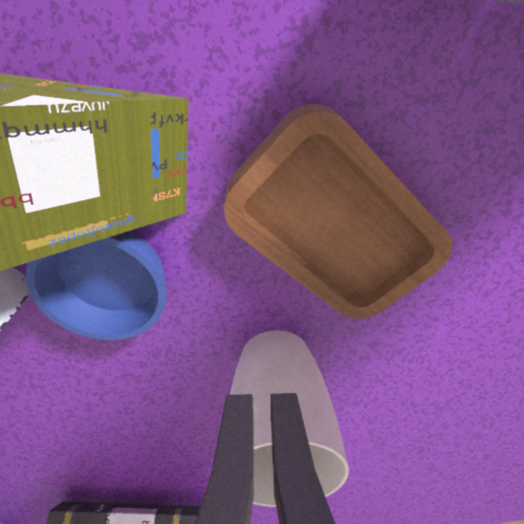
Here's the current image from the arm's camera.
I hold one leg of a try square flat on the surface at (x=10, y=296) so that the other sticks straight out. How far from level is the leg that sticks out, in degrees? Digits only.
0
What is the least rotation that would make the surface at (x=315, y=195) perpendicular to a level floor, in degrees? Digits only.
90
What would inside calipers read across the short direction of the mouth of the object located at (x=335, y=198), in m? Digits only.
0.046
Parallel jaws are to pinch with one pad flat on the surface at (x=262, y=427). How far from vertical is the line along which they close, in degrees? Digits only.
90
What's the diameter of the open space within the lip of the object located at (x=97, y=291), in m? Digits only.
0.055
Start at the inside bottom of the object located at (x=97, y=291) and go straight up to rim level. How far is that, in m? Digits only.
0.015
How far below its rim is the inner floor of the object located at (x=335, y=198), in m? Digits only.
0.008
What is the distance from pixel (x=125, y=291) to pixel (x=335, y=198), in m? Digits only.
0.114
